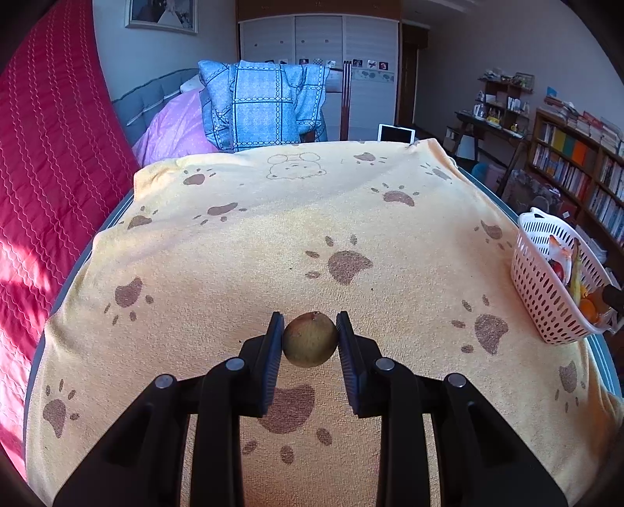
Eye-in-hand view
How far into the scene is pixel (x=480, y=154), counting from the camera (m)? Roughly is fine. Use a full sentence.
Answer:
The estimated depth of pixel (x=480, y=154) from the camera is 2.42 meters.
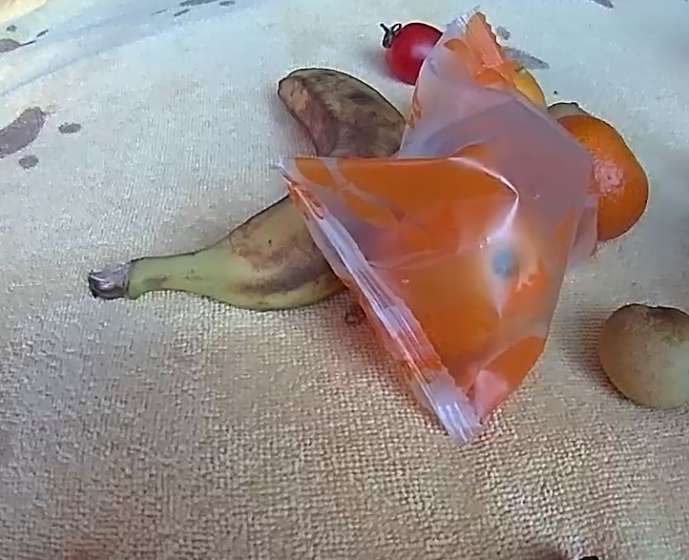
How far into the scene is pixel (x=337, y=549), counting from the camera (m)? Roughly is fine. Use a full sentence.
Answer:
The estimated depth of pixel (x=337, y=549) from the camera is 0.11 meters.
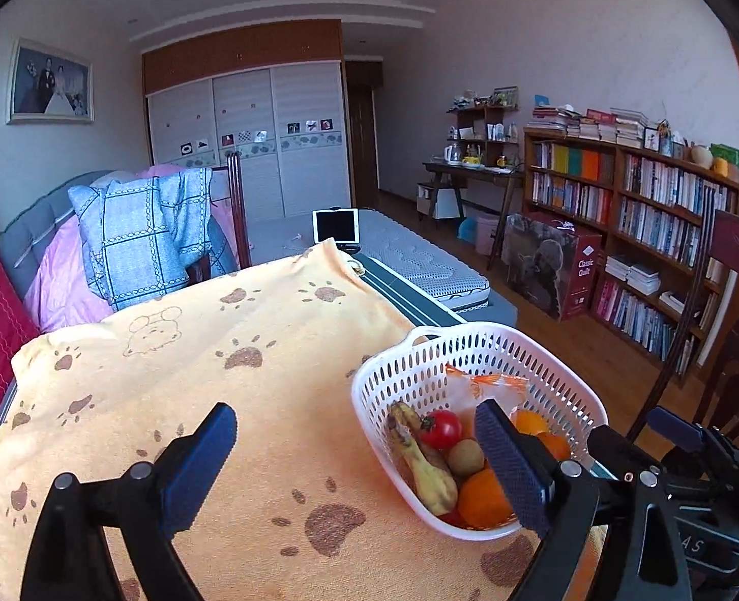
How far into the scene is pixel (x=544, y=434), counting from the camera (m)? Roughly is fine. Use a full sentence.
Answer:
The estimated depth of pixel (x=544, y=434) from the camera is 0.18 meters.
